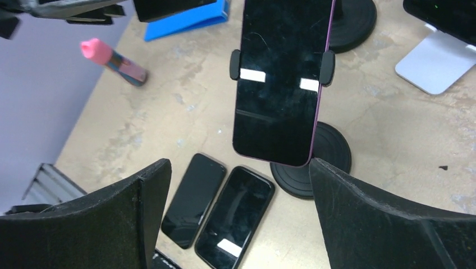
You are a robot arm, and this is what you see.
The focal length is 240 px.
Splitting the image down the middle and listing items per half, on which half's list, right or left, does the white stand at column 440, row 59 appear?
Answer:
right
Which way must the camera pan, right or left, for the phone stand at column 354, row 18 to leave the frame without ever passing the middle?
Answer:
left
